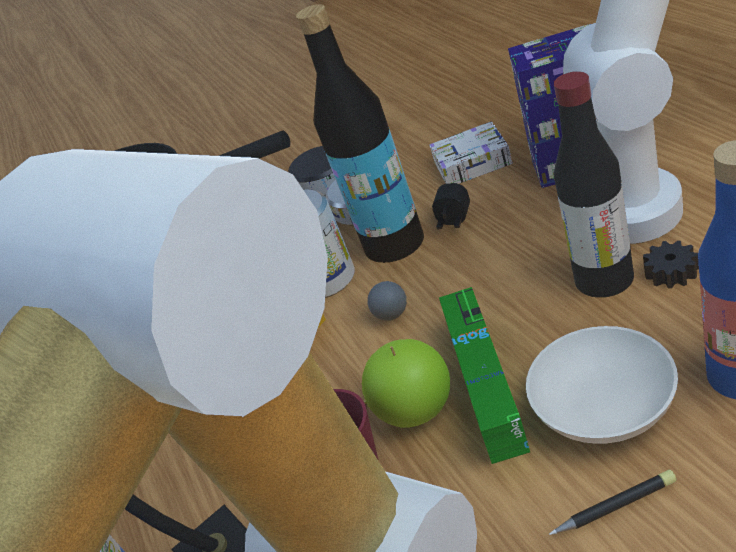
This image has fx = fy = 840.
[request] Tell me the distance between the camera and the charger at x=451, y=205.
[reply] Roughly 39.0 in from the viewpoint.
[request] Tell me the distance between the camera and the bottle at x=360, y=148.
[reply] Roughly 35.2 in from the viewpoint.
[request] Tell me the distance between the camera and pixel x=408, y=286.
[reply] Roughly 37.3 in from the viewpoint.
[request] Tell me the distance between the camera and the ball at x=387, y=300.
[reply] Roughly 34.8 in from the viewpoint.
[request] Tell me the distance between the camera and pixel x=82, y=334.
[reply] Roughly 12.8 in from the viewpoint.
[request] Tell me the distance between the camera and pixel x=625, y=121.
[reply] Roughly 31.4 in from the viewpoint.
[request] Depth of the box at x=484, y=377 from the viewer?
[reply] Roughly 29.3 in.
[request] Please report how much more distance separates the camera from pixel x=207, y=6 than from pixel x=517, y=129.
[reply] 31.3 in.
